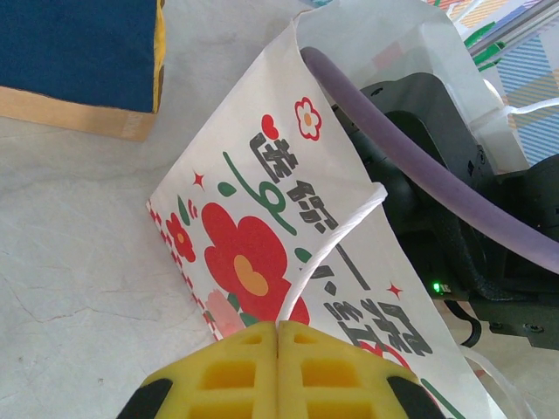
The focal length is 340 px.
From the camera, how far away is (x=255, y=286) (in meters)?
0.207

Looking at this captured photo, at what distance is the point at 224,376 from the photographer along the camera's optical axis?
7.1 cm

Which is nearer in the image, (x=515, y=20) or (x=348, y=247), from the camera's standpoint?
(x=348, y=247)

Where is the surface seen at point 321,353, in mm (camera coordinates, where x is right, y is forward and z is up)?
(10, 72, -30)

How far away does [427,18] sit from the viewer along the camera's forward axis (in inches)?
6.91

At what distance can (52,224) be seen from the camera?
11.56 inches

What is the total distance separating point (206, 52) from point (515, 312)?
42.5cm

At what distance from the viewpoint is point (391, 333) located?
0.140 meters

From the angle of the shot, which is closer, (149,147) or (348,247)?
(348,247)

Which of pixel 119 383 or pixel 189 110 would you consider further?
pixel 189 110

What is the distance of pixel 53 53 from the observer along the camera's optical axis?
0.298 metres

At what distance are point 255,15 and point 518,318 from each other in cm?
50.9

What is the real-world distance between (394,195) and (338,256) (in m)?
0.040

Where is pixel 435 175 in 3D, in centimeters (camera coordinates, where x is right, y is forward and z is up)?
(4.4, 9.3, 1.0)

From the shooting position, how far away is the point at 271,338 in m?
0.079

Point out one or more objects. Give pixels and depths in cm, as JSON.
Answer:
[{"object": "bag", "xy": [262, 201], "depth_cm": 16.6}]

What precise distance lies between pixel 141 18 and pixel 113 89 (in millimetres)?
95

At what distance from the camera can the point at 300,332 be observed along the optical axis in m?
0.082
